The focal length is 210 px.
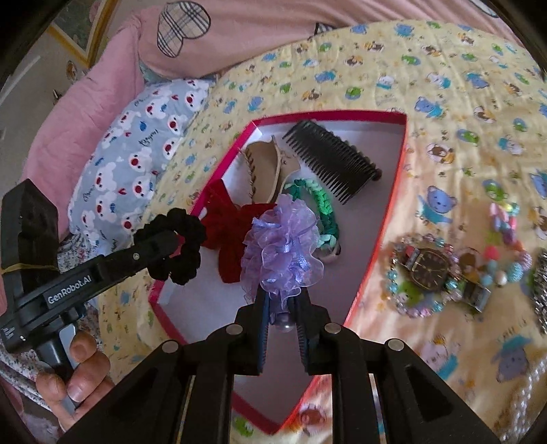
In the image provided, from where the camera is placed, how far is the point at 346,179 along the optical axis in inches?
6.91

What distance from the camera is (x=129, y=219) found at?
0.393 m

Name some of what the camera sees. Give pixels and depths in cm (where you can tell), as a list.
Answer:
- beaded bracelet [398,293]
- black scrunchie [185,248]: 16.7 cm
- plaid heart [181,26]
- green braided band [319,204]
- red velvet bow [227,226]: 21.5 cm
- black comb [333,164]: 19.1 cm

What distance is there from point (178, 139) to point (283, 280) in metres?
0.516

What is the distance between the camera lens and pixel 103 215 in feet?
1.180

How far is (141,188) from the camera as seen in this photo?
41.4 cm

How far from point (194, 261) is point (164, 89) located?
538mm

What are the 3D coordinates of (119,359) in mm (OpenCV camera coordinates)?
(-279, 221, 241)

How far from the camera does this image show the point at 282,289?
10.3 cm

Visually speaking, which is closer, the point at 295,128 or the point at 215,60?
the point at 295,128

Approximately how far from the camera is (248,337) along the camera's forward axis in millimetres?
76

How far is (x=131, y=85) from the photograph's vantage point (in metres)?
0.432

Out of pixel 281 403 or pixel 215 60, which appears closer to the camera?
pixel 281 403

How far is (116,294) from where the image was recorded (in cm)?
33.4

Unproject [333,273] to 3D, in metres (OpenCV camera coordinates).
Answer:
(0.042, 0.030, 0.152)

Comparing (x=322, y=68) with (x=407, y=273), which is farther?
(x=322, y=68)

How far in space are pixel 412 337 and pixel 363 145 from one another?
0.577 ft

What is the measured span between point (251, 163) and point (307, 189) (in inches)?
3.06
